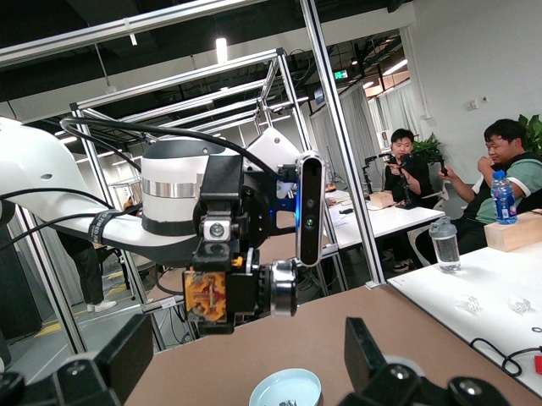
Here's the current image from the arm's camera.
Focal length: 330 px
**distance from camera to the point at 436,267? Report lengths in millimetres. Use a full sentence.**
The z-distance from the camera to the point at 436,267 is 1293 mm.

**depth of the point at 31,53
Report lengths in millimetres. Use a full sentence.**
The camera sees the point at 31,53 at a depth of 1072 mm.

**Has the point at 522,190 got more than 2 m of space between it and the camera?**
No

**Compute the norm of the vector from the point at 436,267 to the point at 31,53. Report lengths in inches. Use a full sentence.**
The segment joining the point at 436,267 and the point at 31,53 has a length of 64.7 in.

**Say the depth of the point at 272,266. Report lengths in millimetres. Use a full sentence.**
The point at 272,266 appears at a camera distance of 289 mm.

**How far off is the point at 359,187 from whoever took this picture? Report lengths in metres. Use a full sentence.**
The camera sees the point at 359,187 at a depth of 1.238 m.

